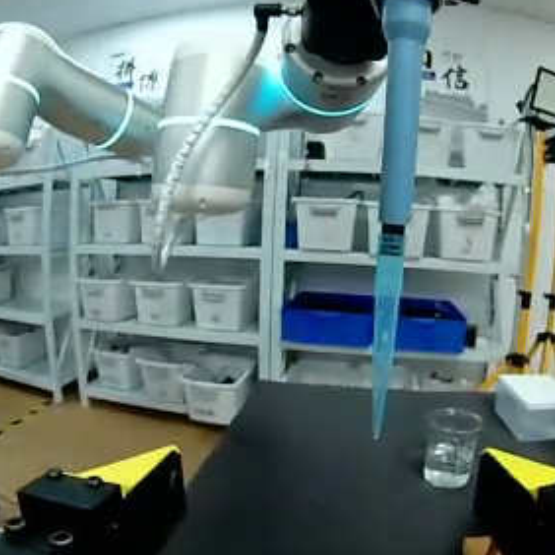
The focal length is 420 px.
### Determine the physical width of the white box at [327, 221]. Give it in m. Digits only.
0.24

